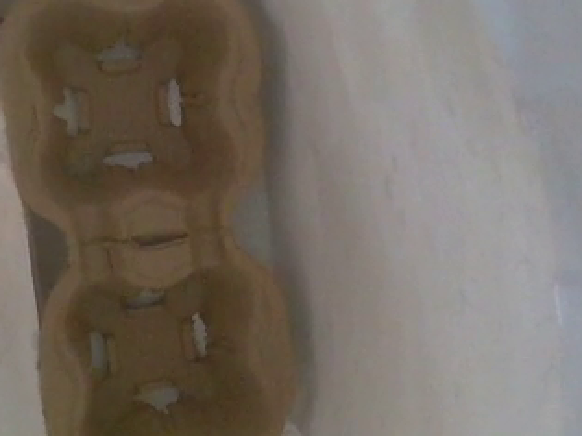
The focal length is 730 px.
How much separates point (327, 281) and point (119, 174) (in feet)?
0.33

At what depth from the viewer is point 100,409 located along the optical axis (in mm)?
312

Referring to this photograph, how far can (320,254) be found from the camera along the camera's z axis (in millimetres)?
297

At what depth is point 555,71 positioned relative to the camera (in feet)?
0.39

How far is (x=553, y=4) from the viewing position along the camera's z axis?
11.1 centimetres

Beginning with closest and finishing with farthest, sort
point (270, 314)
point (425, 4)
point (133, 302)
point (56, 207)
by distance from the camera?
point (425, 4)
point (56, 207)
point (270, 314)
point (133, 302)

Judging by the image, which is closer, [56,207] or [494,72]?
[494,72]

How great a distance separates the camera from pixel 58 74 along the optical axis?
0.30 m

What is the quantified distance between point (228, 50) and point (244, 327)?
11.8 centimetres

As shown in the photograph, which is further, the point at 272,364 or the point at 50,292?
the point at 272,364

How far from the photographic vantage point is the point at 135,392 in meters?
0.34

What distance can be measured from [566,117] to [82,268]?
21.2cm

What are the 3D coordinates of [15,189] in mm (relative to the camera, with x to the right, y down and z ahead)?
(-106, -11, 273)

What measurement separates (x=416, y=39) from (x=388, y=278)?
0.258 ft

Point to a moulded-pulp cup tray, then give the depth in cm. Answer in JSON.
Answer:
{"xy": [143, 244], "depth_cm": 29.2}

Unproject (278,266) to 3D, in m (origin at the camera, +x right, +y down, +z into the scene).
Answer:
(-0.007, 0.023, 0.341)

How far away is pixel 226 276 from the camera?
31.3 cm

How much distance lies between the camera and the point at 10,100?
0.873ft
